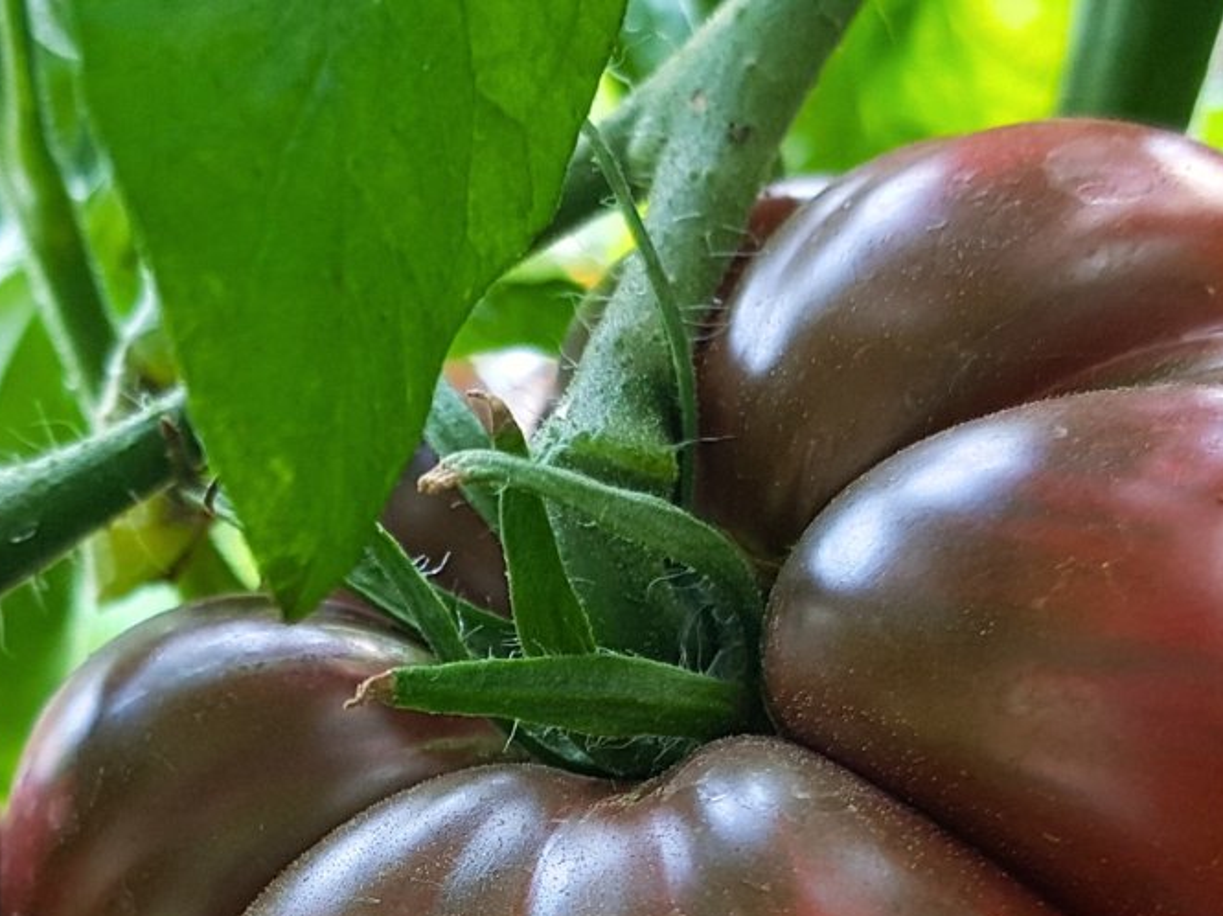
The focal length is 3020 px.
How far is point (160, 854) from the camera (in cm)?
23.2
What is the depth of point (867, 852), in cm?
19.7
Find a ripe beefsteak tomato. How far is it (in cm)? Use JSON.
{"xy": [854, 911], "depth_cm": 19.3}
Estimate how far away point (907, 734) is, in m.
0.202
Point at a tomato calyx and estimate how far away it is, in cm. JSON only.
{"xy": [560, 622], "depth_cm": 21.7}
